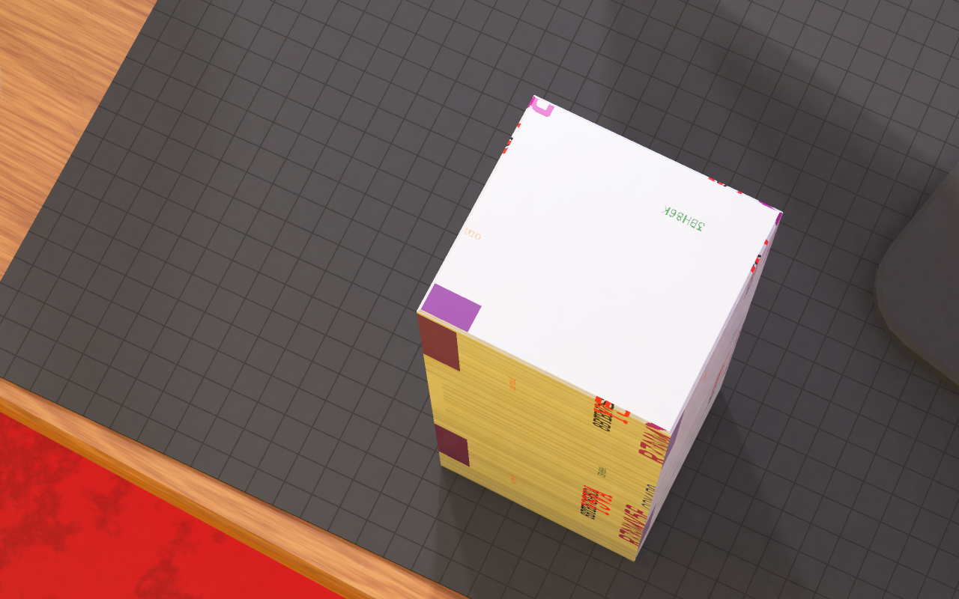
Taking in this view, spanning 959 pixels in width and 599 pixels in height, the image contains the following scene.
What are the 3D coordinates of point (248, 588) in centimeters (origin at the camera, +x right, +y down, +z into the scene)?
(-16.6, 20.7, 158.2)

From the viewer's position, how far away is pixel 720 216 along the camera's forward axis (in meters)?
0.58

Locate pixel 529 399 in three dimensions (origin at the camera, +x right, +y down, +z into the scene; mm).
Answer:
(14, 27, 600)

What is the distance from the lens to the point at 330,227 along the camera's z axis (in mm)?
777

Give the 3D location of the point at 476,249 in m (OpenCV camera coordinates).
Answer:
(-0.001, -0.013, 0.576)

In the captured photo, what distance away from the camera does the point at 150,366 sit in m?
0.76

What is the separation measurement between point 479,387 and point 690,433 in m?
0.10

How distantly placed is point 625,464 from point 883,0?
10.32 inches

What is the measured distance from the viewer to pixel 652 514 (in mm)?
699

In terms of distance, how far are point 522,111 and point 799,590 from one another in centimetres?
19.5

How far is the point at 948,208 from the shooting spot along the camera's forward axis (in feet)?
2.51

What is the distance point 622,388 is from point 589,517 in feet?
0.49

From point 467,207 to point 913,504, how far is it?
0.607ft

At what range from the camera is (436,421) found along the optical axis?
0.69 m

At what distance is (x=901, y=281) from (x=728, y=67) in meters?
0.10

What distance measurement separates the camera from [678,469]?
73.1 cm

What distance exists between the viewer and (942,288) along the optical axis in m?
0.76

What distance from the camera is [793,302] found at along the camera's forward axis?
76.6 cm
